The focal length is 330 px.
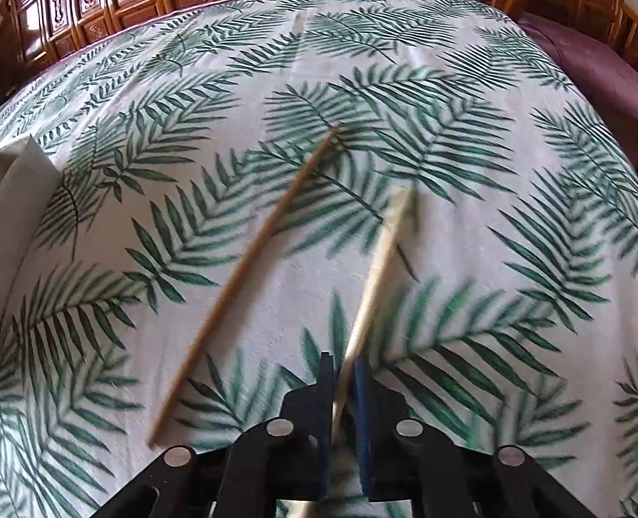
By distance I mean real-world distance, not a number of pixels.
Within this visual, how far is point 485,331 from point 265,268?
10.4 centimetres

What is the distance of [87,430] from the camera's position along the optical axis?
0.117m

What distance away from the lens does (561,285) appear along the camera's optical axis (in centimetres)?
13.4

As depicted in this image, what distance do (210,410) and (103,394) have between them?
0.062 m

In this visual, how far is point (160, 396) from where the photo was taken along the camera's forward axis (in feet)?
0.411

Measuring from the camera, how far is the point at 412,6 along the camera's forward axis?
351 mm

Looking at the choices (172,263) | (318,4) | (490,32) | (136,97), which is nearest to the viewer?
(172,263)

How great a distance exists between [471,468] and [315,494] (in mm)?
39

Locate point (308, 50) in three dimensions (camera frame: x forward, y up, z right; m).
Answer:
(0.270, 0.200, -0.013)

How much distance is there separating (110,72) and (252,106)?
0.989 feet

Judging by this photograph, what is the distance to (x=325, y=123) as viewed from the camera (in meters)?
0.205

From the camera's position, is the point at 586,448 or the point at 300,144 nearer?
the point at 586,448

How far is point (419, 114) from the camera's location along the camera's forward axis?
204 mm

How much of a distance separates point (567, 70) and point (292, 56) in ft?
2.030

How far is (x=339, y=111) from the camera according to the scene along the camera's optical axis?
211 mm

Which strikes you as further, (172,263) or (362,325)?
(172,263)

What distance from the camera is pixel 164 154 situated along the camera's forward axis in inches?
8.16

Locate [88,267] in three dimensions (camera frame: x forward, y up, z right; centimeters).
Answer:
(16.6, -0.2, -14.1)

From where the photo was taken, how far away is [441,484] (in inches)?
2.09

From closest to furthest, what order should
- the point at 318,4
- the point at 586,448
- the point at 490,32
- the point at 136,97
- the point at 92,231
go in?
the point at 586,448
the point at 92,231
the point at 136,97
the point at 490,32
the point at 318,4

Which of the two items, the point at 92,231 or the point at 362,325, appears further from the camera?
the point at 92,231

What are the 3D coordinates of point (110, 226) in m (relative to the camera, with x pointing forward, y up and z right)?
(0.179, 0.023, -0.134)

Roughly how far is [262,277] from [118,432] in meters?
0.104
